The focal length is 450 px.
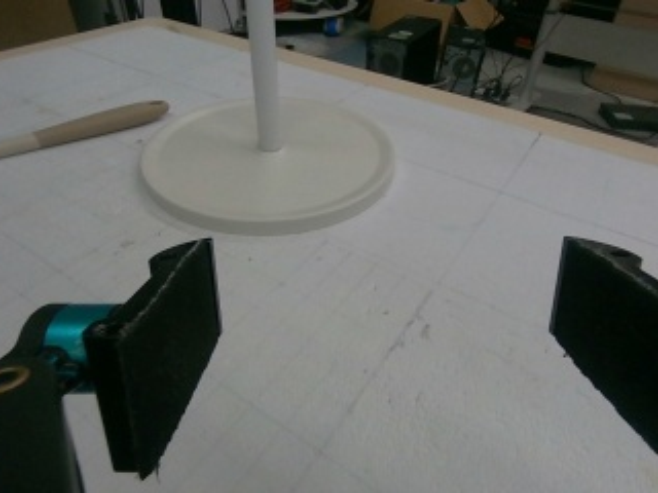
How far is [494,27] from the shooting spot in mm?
2623

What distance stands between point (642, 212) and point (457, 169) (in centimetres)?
14.5

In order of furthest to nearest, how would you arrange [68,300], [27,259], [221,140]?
[221,140], [27,259], [68,300]

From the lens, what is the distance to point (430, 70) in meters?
1.834

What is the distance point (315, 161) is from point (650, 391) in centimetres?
31.1

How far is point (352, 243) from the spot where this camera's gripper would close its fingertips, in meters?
0.191

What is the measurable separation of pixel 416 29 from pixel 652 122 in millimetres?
1097

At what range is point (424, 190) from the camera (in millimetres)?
355

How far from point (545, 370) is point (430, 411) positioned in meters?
0.069

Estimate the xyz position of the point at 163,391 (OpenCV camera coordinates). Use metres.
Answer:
(-0.027, 0.024, 0.074)

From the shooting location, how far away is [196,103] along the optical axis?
471 millimetres

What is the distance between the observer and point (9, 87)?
49.2 cm

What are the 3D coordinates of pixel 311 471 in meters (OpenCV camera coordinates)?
(-0.007, 0.096, 0.190)

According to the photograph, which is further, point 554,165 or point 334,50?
point 334,50

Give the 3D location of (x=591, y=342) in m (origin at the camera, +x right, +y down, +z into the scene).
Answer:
(0.054, 0.020, 0.090)

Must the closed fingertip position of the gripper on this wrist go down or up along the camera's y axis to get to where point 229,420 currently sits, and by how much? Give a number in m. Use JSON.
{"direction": "down", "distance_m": 0.074}

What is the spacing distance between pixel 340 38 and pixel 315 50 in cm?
30.2

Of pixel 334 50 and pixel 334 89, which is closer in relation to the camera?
pixel 334 89

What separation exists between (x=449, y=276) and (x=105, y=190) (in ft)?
0.859

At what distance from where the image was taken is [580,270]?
0.301 ft

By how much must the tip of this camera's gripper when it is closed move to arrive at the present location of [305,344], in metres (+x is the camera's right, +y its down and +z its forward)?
(-0.024, 0.046, 0.128)

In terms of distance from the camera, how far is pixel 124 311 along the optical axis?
0.231 feet

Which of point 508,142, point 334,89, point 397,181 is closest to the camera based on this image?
point 397,181

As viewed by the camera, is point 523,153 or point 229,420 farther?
point 523,153

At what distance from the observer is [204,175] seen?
34.2cm

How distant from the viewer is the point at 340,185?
0.337m

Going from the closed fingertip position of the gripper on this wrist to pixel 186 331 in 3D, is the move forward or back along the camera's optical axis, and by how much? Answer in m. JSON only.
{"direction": "back", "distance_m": 0.029}
